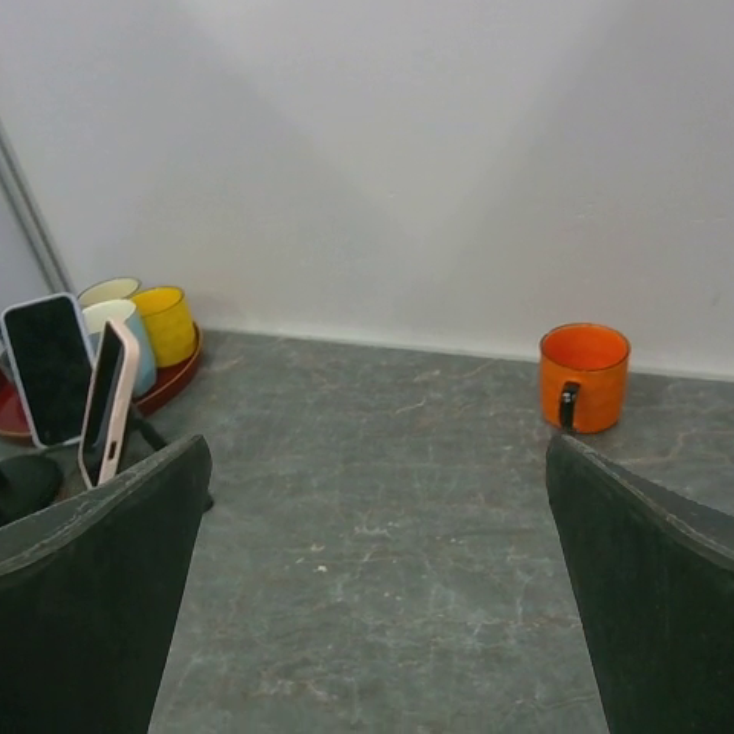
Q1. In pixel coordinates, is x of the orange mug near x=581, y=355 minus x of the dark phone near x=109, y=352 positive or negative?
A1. positive

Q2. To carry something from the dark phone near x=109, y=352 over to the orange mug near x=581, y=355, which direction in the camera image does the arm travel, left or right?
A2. right

